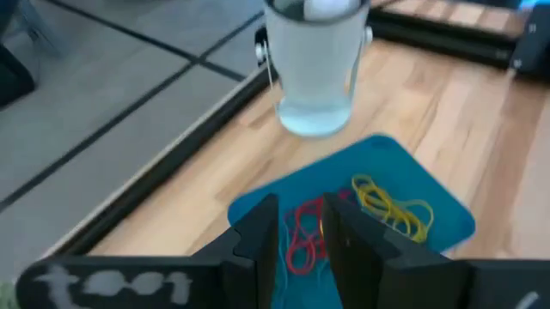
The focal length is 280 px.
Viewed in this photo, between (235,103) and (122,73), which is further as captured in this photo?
(122,73)

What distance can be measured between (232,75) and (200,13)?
3.558 ft

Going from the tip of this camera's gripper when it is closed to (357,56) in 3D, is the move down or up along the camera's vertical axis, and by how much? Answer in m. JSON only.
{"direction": "up", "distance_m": 0.137}

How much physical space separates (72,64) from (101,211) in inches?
103.10

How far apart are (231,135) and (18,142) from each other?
6.950ft

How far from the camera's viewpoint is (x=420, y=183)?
270mm

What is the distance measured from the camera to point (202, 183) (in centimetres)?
36.2

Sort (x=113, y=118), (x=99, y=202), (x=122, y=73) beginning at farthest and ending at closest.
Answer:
(x=122, y=73) → (x=113, y=118) → (x=99, y=202)

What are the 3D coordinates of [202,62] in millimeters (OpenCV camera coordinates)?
(-559, -715, 2079)

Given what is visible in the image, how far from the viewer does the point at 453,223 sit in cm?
24.3

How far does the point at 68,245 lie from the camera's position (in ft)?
1.025

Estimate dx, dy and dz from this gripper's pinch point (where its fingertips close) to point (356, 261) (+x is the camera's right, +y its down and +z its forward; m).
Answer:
(0.011, 0.009, -0.036)

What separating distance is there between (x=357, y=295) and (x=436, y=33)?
0.551m

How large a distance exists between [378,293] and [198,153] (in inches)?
14.17

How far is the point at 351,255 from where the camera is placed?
0.249 feet

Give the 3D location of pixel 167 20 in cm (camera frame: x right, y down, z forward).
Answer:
(-102.3, -128.1, 256.9)

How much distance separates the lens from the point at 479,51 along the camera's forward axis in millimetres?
440

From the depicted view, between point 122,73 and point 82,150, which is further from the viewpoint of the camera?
point 122,73

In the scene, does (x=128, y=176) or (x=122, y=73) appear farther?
(x=122, y=73)

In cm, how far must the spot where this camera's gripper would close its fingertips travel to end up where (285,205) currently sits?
19.7

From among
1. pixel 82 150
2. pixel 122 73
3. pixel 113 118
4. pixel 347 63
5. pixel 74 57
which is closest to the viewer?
pixel 347 63

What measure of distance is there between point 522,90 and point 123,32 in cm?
297.8

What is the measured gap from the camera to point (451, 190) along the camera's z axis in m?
0.315

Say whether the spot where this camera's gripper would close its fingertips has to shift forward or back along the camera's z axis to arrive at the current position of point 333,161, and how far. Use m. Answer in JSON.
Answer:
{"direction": "forward", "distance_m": 0.183}

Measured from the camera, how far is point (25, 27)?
90.44 inches

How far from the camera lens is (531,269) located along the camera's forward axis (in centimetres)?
3.6

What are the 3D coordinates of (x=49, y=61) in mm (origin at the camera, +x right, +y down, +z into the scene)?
(-1965, -832, 2375)
